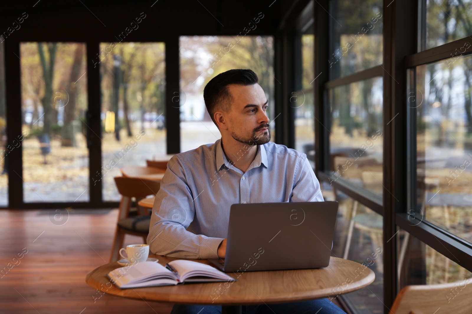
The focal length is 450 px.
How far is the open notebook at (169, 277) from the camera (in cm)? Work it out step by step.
Edge pixels: (107, 277), (218, 269)
Actual size ≈ 30.3 cm
Size in the image = √((218 − 107)² + (277 − 269)²) = 111 px
Distance = focal length × actual size / size in the image = 450 × 30.3 / 111 = 122.8 cm
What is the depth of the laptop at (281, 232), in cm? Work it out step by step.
Edge pixels: (210, 259), (330, 255)
Actual size ≈ 34.1 cm
Size in the image = √((330 − 210)² + (259 − 255)²) = 120 px
Distance = focal length × actual size / size in the image = 450 × 34.1 / 120 = 127.9 cm
